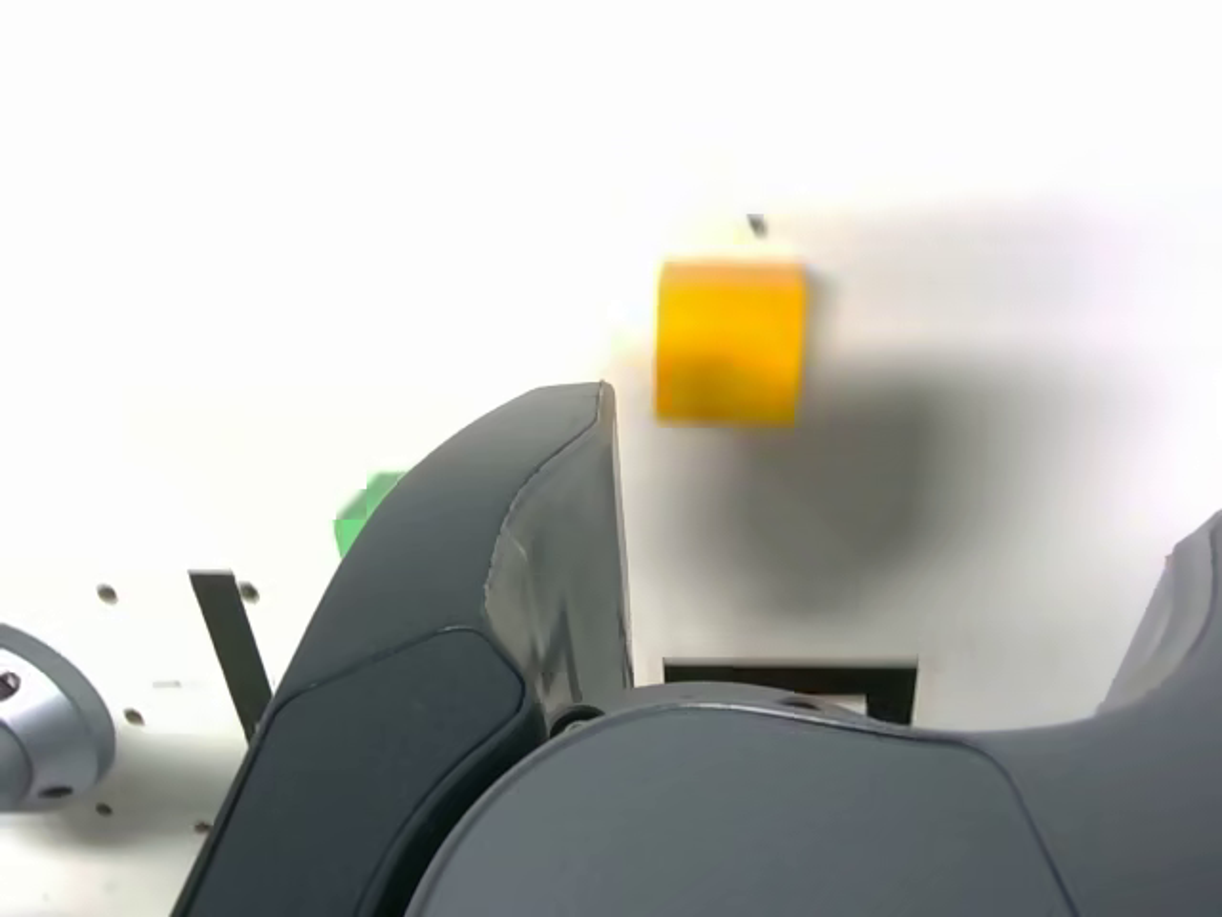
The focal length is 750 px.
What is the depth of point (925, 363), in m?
0.24
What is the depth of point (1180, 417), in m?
0.24
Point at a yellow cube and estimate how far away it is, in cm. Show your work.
Location: (732, 316)
Edge pixels: (658, 338), (803, 345)
Size in pixels = √((803 - 658)² + (345 - 338)²) = 145 px
Actual size ≈ 3.9 cm
Depth = focal length · actual size / size in pixels = 750 · 3.9 / 145 = 20.2 cm
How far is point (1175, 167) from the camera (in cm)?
20.9
